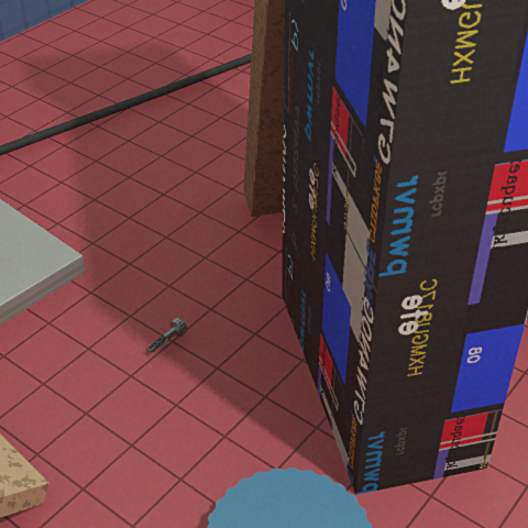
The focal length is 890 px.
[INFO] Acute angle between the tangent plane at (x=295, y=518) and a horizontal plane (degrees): 0
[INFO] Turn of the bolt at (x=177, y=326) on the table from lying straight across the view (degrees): 50
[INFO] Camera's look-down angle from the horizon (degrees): 41
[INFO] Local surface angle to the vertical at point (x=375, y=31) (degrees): 0
